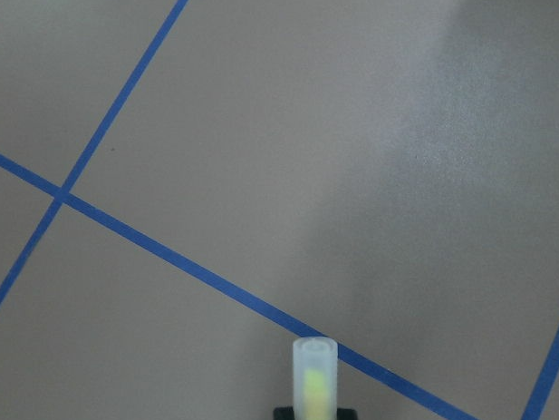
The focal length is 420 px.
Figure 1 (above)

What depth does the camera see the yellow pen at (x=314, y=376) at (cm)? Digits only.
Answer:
15.3
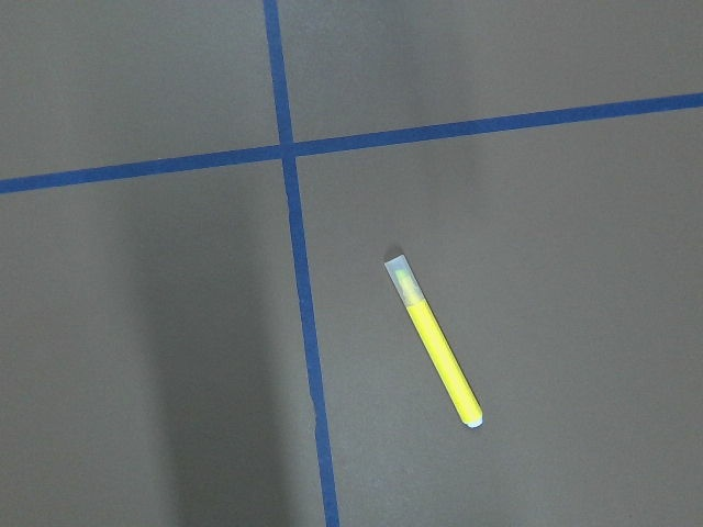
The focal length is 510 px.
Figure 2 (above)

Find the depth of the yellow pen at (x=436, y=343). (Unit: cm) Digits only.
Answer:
36.6
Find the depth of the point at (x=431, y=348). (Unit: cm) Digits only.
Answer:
36.7
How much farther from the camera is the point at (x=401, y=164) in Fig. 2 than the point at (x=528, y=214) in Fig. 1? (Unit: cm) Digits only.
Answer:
6.2
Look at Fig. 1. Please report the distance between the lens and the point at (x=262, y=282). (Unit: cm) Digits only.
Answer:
32.8
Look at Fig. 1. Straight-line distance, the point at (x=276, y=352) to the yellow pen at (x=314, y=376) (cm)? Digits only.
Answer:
17.0
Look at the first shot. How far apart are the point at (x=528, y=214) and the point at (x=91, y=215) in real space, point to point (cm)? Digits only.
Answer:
35.1
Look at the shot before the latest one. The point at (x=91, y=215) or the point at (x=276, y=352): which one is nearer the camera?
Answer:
point at (x=276, y=352)
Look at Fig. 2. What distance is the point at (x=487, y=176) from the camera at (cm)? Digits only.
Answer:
37.0
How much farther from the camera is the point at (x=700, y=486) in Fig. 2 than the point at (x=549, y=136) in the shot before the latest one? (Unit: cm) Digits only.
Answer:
5.8
